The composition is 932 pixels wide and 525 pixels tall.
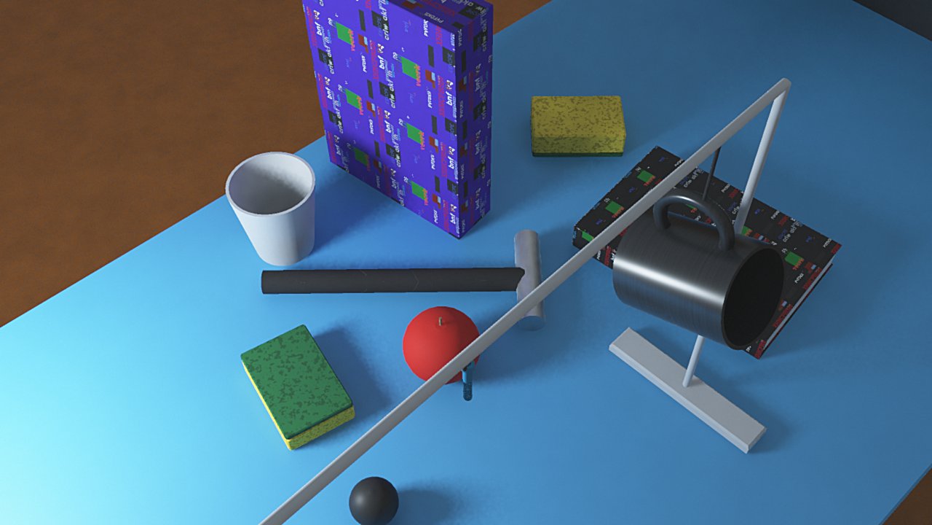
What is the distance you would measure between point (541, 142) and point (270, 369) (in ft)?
1.326

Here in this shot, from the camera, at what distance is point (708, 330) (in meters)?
0.629

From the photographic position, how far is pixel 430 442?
2.842 feet

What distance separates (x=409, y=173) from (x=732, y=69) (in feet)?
1.514

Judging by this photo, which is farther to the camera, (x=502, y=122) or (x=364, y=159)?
(x=502, y=122)

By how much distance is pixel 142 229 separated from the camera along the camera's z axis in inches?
72.83

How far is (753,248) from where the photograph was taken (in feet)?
2.022

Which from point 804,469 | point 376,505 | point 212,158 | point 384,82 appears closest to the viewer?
point 376,505

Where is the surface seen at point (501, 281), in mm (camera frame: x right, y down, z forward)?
(36, 19, 954)

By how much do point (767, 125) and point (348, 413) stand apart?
0.455 m

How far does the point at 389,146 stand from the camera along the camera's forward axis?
986 millimetres

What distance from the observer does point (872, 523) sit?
814mm

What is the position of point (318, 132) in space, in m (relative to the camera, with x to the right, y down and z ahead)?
(-0.314, -0.277, 2.015)

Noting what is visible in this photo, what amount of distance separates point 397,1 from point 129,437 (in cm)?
46.6

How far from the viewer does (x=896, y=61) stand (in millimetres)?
1192

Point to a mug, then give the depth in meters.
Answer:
(700, 272), 0.623 meters

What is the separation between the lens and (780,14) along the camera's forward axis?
4.114 feet

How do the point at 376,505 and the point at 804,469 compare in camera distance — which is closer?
the point at 376,505

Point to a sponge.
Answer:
(298, 386)
